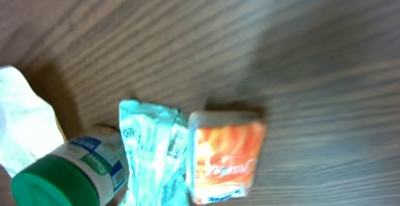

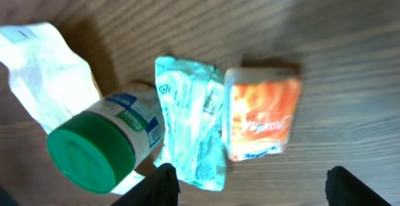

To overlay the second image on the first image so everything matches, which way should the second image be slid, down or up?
down
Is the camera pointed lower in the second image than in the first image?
yes
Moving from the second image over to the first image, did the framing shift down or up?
up
